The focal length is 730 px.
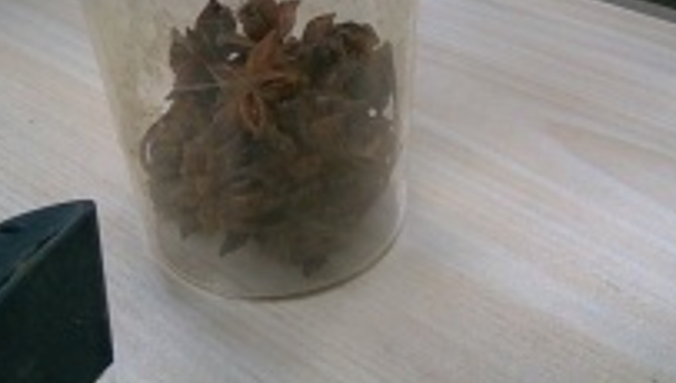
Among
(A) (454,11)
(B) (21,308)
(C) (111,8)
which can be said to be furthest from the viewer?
(A) (454,11)

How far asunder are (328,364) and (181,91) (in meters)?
0.062

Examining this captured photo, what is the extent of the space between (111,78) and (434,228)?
8.3 centimetres

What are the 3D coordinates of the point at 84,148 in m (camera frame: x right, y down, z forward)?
(-0.070, -0.012, 0.205)

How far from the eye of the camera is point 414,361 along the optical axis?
14.9 centimetres

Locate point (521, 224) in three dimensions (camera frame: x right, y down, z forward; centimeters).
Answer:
(4.5, 0.8, 17.7)

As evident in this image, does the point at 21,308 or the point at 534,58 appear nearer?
the point at 21,308

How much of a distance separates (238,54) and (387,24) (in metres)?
0.028

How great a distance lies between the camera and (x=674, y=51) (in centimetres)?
23.5

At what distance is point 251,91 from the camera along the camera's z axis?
130 mm

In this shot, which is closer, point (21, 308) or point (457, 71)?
point (21, 308)

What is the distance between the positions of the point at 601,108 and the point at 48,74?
0.172 metres

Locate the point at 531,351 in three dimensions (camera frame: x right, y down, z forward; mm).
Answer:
(40, 33, 150)

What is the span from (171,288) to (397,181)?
5.7 cm

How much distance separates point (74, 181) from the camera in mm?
194

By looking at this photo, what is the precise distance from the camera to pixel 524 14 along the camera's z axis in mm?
256

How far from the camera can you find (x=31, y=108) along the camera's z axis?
0.721 feet

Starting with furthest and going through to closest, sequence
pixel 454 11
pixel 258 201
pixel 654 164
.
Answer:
pixel 454 11 → pixel 654 164 → pixel 258 201

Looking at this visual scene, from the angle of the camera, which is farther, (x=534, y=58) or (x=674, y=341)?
(x=534, y=58)

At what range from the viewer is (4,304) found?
0.227 feet

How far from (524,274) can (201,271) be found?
0.073 metres

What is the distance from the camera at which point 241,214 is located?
0.147 m

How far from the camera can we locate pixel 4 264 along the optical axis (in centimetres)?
7.3
